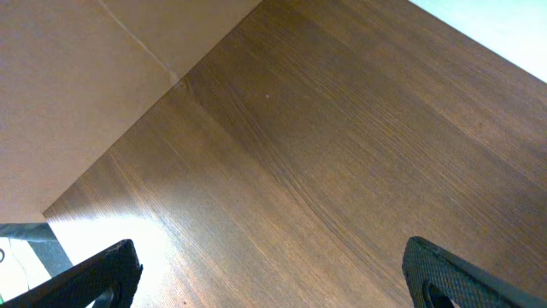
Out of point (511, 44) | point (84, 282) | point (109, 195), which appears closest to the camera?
point (84, 282)

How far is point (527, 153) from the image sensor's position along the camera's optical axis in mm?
428

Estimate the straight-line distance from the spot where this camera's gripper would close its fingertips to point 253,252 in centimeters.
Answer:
39.4

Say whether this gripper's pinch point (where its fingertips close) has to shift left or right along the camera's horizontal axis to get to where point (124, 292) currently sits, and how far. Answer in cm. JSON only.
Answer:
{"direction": "left", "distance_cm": 4.6}

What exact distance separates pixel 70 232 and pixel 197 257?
27.3 cm

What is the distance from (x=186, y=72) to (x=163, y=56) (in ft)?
0.241

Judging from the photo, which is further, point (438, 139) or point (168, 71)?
point (168, 71)

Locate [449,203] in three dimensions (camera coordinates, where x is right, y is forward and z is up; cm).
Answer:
(27.3, 43.0, -7.6)

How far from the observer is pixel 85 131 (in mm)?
498

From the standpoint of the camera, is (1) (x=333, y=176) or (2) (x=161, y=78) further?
(2) (x=161, y=78)

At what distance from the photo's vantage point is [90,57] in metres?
0.412

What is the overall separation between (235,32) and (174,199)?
1.189ft

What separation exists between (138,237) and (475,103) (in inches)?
25.02

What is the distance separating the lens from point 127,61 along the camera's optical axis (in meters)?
0.460

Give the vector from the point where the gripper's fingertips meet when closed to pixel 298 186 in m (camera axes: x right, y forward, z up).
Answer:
(0.043, 0.384, -0.020)

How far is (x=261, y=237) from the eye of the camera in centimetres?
46.9

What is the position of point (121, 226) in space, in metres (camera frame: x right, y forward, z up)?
(-0.288, 0.521, -0.135)

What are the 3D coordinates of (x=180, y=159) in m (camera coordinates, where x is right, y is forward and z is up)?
(-0.179, 0.531, -0.009)

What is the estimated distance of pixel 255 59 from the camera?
0.556m

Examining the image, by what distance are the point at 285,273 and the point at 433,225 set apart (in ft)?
0.799

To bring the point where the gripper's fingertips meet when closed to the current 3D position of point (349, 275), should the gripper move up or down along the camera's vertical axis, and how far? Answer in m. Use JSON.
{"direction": "down", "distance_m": 0.154}

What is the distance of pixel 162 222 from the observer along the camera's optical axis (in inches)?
19.96

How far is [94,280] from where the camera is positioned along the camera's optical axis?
0.072 metres

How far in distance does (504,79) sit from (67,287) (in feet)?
2.004

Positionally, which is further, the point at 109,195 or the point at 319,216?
the point at 109,195

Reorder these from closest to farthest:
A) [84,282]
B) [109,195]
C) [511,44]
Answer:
[84,282], [511,44], [109,195]

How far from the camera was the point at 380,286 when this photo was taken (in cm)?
41.9
